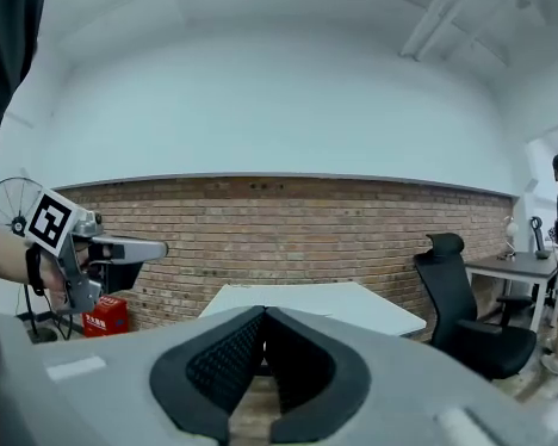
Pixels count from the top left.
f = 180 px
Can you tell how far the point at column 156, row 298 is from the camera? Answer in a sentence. Measured from the camera, the point at column 156, row 298 is 112.9 cm away.
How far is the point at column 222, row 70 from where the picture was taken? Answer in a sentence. The range from the camera to the point at column 222, row 70 is 114.8 cm.
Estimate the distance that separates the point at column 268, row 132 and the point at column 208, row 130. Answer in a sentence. The estimated distance from the point at column 208, row 130 to the point at column 268, row 132 is 42.5 cm.
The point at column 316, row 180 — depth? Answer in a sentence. From the lens, the point at column 316, row 180 is about 122.1 cm away.
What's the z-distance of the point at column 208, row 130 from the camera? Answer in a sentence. In this image, the depth of the point at column 208, row 130 is roughly 110.5 cm.
